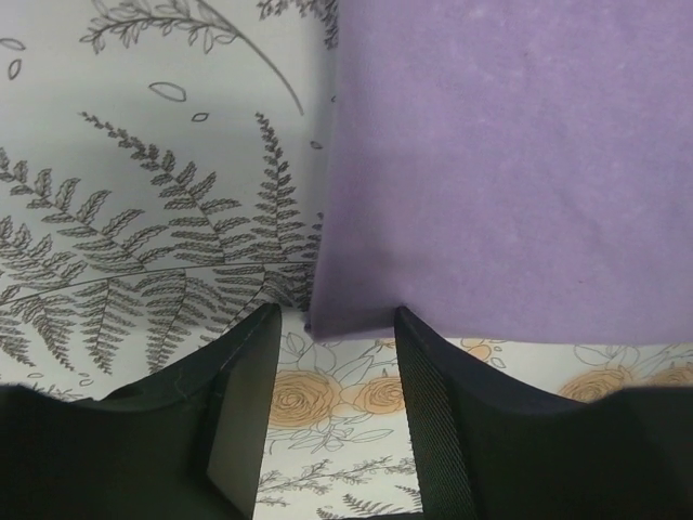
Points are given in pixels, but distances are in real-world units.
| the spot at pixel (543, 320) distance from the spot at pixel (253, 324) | 10.0 centimetres. |
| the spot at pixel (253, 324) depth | 12.1 centimetres. |
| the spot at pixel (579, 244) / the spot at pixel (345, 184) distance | 7.8 centimetres. |
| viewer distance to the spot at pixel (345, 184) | 11.5 centimetres. |
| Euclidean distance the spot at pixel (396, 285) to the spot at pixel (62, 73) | 10.7 centimetres. |
